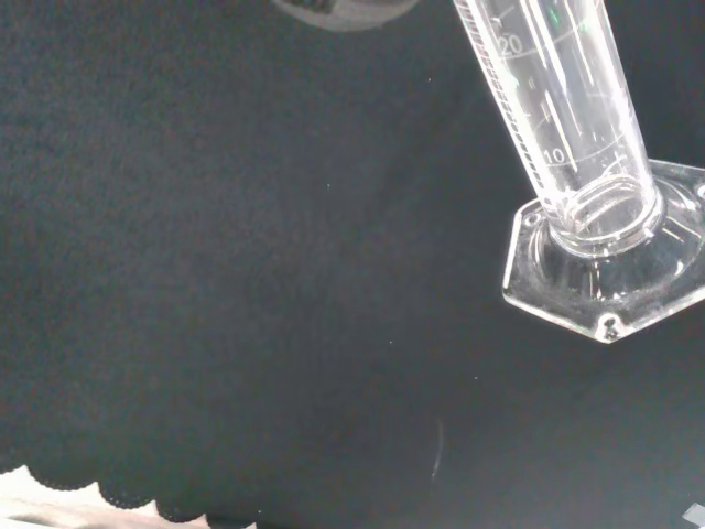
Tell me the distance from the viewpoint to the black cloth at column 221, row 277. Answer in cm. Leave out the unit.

31.8

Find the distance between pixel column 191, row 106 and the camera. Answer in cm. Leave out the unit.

27.6

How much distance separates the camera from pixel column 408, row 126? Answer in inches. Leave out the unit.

12.5

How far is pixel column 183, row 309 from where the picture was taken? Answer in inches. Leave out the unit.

12.5

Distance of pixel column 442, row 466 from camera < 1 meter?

Yes.

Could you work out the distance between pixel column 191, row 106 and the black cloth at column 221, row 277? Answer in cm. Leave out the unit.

8.2

